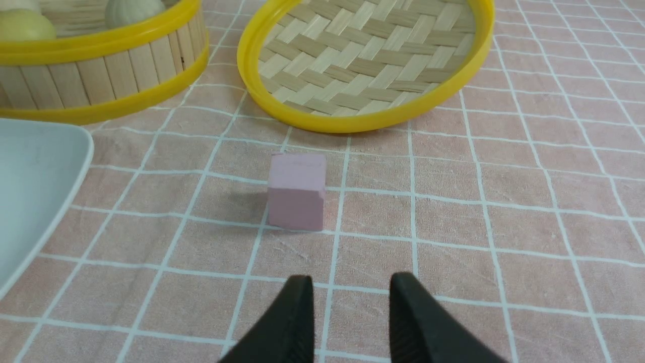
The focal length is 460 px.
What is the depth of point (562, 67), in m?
0.460
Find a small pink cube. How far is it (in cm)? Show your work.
Position in the image: (299, 169)
Opposite edges: (295, 229), (297, 154)
Apparent size = sqrt((297 - 295)^2 + (229 - 154)^2) = 75 px
Physical size: about 4.7 cm
Depth = focal length * physical size / apparent size = 460 * 4.7 / 75 = 28.8 cm
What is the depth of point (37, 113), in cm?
34.8
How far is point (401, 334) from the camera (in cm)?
10.1
